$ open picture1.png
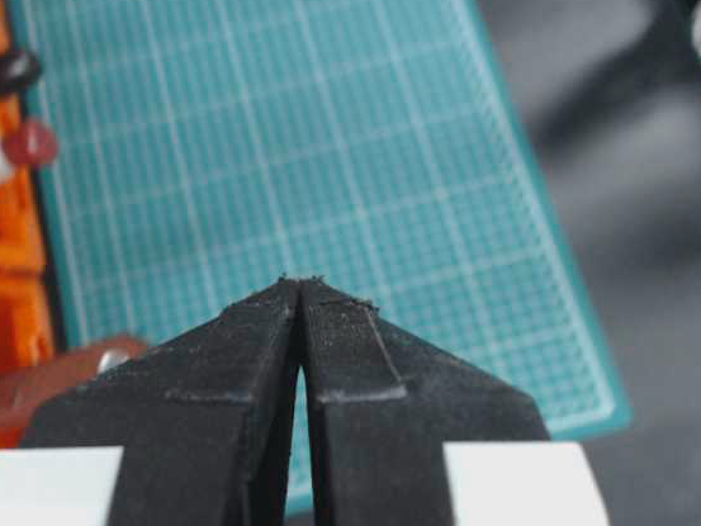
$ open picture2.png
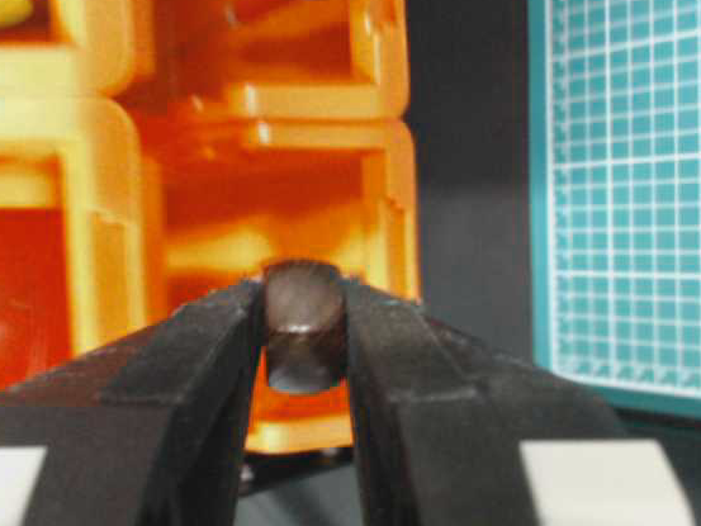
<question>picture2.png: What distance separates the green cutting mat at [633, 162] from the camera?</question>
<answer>The green cutting mat at [633, 162] sits 36.0 cm from the camera.</answer>
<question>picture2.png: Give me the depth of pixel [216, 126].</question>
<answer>Relative to the camera, pixel [216, 126] sits at a depth of 25.9 cm.</answer>
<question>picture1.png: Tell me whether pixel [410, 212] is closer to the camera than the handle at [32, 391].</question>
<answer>No.</answer>
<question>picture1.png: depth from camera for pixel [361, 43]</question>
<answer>The camera sees pixel [361, 43] at a depth of 55.6 cm.</answer>
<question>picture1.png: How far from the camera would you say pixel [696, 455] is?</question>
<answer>Pixel [696, 455] is at a depth of 52.4 cm.</answer>
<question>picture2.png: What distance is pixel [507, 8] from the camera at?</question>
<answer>Pixel [507, 8] is at a depth of 39.7 cm.</answer>
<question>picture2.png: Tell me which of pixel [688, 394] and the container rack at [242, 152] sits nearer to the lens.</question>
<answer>In the comparison between pixel [688, 394] and the container rack at [242, 152], the closer to the camera is the container rack at [242, 152].</answer>
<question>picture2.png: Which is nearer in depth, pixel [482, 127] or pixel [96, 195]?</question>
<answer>Comparing pixel [482, 127] and pixel [96, 195], the smaller distance from the camera belongs to pixel [96, 195].</answer>
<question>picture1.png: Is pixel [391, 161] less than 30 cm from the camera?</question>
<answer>No.</answer>
